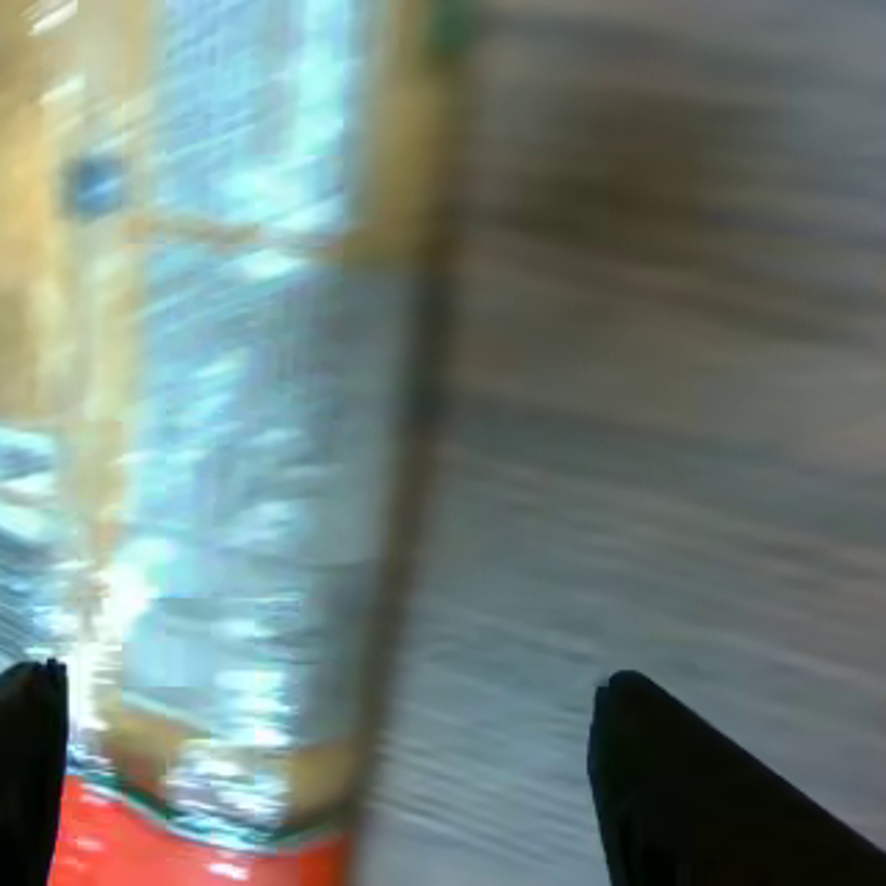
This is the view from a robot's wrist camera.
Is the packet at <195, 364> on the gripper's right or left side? left
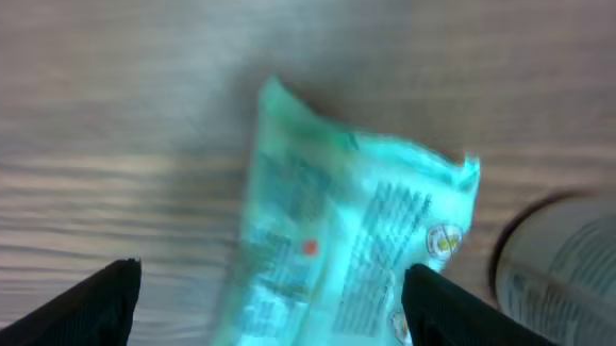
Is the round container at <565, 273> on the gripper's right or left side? right
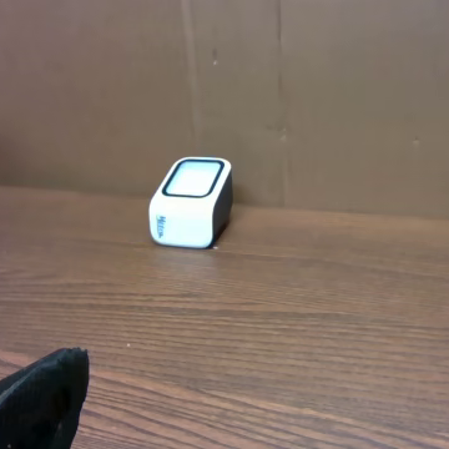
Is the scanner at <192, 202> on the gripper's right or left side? left
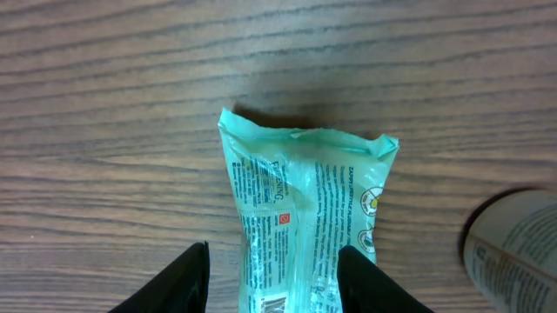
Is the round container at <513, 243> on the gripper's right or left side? right
